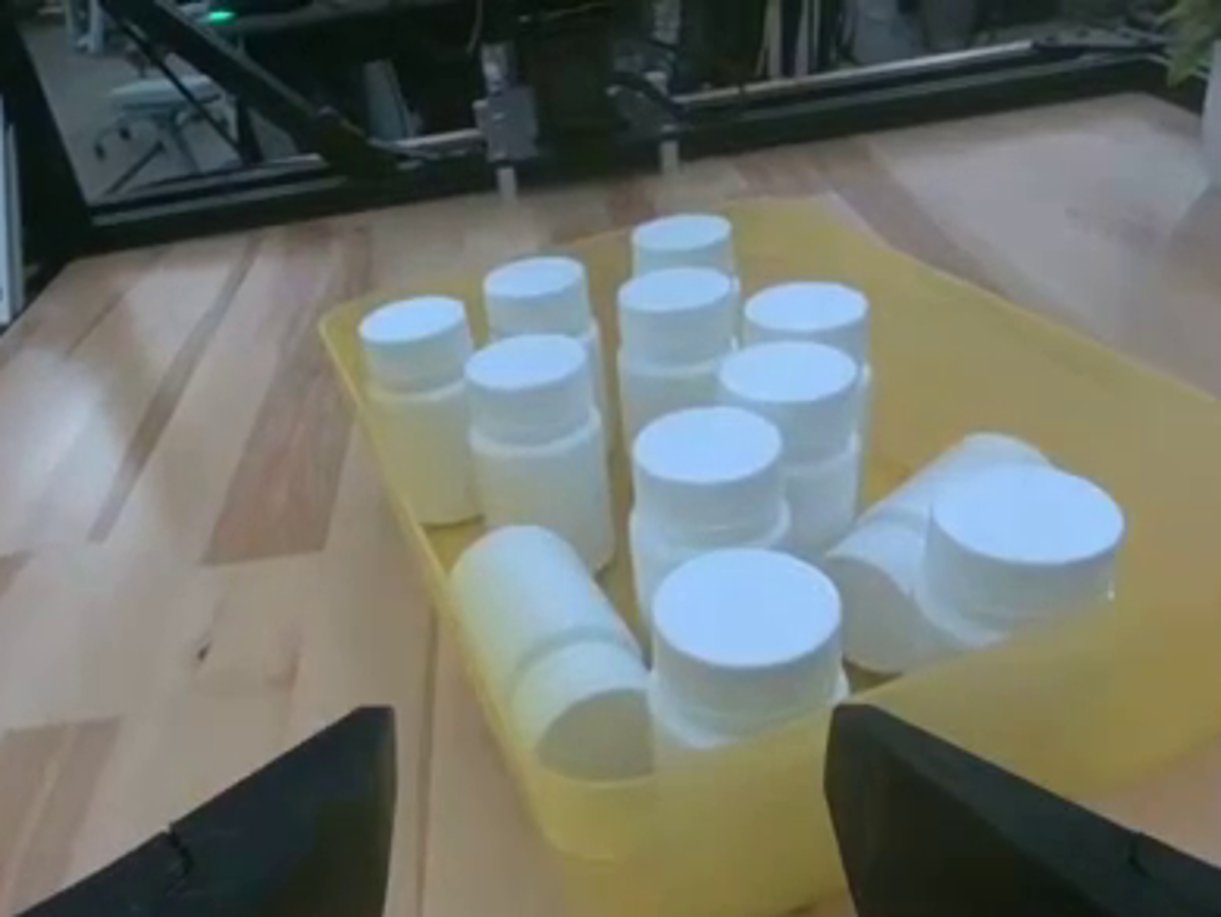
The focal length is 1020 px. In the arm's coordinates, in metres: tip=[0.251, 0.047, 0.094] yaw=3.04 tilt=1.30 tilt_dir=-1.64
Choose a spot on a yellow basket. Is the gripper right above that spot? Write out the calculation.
Yellow basket: at (696, 843)
Going straight down, the gripper lands: below the picture
Offset right in the picture ~ 0.013 m
Offset up in the picture ~ 0.046 m
Picture right, in the arm's axes = (cos(yaw), sin(yaw)) = (cos(3.04), sin(3.04)) = (-0.995, 0.101)
Picture up, in the arm's axes = (-sin(yaw), cos(yaw)) = (-0.101, -0.995)
Move = offset right * picture right + offset up * picture up = 0.013 * (-0.995, 0.101) + 0.046 * (-0.101, -0.995) = (-0.018, -0.044) m
Goal = tip + move = (0.251, 0.047) + (-0.018, -0.044) = (0.233, 0.003) m
Distance to move = sqrt((-0.018)**2 + (-0.044)**2) = 0.048 m
Lined up (within 0.02 m)? 0.048 >= 0.02, so no
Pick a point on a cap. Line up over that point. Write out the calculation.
Cap: at (411, 330)
Going straight down, the gripper lands: below the picture
Offset right in the picture ~ -0.053 m
Offset up in the picture ~ 0.231 m
Picture right, in the arm's axes = (cos(yaw), sin(yaw)) = (cos(3.04), sin(3.04)) = (-0.995, 0.101)
Picture up, in the arm's axes = (-sin(yaw), cos(yaw)) = (-0.101, -0.995)
Move = offset right * picture right + offset up * picture up = -0.053 * (-0.995, 0.101) + 0.231 * (-0.101, -0.995) = (0.029, -0.235) m
Goal = tip + move = (0.251, 0.047) + (0.029, -0.235) = (0.280, -0.188) m
Distance to move = sqrt(0.029**2 + (-0.235)**2) = 0.237 m
Lined up before moving (within 0.02 m)? 0.237 >= 0.02, so no
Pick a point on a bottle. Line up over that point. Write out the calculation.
Bottle: at (536, 427)
Going straight down, the gripper lands: below the picture
Offset right in the picture ~ -0.014 m
Offset up in the picture ~ 0.178 m
Picture right, in the arm's axes = (cos(yaw), sin(yaw)) = (cos(3.04), sin(3.04)) = (-0.995, 0.101)
Picture up, in the arm's axes = (-sin(yaw), cos(yaw)) = (-0.101, -0.995)
Move = offset right * picture right + offset up * picture up = -0.014 * (-0.995, 0.101) + 0.178 * (-0.101, -0.995) = (-0.004, -0.179) m
Goal = tip + move = (0.251, 0.047) + (-0.004, -0.179) = (0.247, -0.132) m
Distance to move = sqrt((-0.004)**2 + (-0.179)**2) = 0.179 m
Lined up before moving (within 0.02 m)? 0.179 >= 0.02, so no
